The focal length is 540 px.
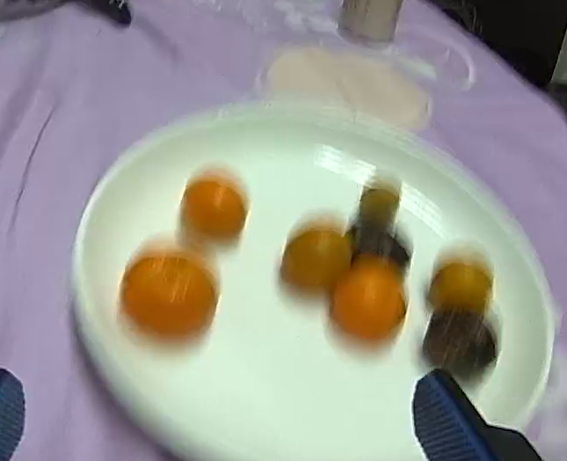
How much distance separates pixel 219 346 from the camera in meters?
0.254

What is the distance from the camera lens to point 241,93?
0.439 meters

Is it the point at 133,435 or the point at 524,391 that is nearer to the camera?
the point at 133,435

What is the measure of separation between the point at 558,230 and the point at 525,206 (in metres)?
0.033

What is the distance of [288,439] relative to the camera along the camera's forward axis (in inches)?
8.87

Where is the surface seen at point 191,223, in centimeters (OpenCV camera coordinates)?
(-4.9, -0.4, 28.6)

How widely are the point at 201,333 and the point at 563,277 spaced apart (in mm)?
254

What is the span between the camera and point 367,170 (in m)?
0.365

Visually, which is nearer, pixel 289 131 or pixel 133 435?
pixel 133 435

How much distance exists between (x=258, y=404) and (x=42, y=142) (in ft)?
0.763

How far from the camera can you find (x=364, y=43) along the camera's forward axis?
1.856ft

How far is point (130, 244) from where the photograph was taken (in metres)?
0.275

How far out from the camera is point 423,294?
0.999 feet

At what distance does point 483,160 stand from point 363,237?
0.637 feet

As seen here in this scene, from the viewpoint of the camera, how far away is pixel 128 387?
0.198 m

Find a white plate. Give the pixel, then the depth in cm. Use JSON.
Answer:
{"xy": [287, 442], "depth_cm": 22.5}

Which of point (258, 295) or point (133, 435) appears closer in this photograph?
point (133, 435)

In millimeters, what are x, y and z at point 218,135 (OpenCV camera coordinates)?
(-41, -61, 339)
